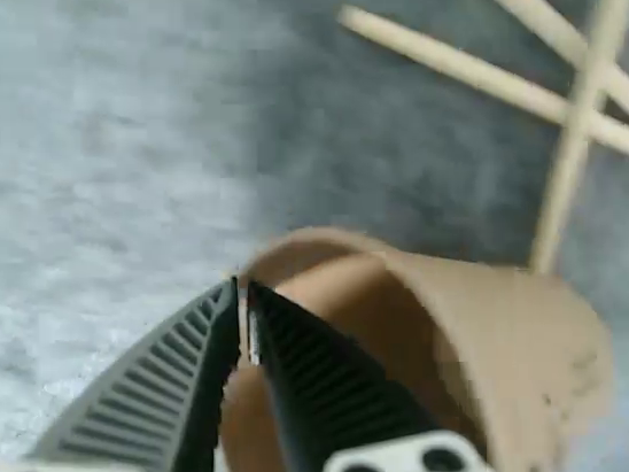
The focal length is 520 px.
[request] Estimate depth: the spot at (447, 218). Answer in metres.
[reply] 0.140 metres
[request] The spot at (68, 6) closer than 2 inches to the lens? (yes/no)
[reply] no
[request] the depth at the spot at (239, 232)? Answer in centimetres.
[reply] 13.6 centimetres
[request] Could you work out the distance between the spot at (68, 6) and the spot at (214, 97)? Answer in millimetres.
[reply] 32 millimetres
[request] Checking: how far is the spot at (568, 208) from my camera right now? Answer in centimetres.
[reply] 14.1 centimetres
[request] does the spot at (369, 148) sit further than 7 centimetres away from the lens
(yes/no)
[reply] yes
